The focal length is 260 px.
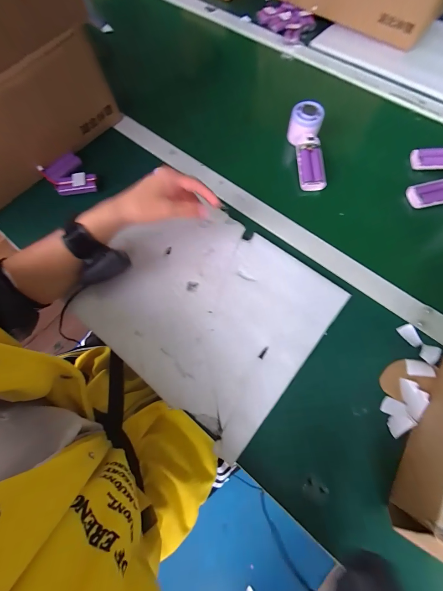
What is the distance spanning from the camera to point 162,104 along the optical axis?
1.189 m

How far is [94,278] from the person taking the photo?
378 mm

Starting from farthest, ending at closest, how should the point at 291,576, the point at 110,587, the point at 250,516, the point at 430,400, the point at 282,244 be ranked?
1. the point at 250,516
2. the point at 291,576
3. the point at 282,244
4. the point at 430,400
5. the point at 110,587

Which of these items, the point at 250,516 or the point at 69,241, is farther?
the point at 250,516

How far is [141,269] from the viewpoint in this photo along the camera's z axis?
0.408 m

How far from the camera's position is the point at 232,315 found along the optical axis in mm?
383

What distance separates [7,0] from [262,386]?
1.860ft

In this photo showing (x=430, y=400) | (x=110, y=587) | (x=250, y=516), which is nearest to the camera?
(x=110, y=587)

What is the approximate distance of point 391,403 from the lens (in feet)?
1.108

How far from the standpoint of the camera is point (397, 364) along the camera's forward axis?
14.01 inches

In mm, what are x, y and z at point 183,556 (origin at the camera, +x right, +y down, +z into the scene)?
(-127, 867, 870)

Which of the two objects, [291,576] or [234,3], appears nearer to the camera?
[234,3]

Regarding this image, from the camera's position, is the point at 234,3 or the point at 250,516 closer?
the point at 234,3

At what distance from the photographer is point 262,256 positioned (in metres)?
0.416

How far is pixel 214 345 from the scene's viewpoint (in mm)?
368

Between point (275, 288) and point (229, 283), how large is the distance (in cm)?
7.0

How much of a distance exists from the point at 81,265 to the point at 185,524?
0.419 metres

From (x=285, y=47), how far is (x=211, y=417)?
0.821 meters

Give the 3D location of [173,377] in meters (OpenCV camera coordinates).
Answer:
(-0.064, 0.110, 0.349)

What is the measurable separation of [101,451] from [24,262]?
26.2cm

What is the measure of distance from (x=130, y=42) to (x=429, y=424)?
142.6cm

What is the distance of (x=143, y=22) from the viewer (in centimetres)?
85.4

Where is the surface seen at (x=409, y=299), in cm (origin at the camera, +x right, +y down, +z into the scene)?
(28.1, 0.6, 39.1)
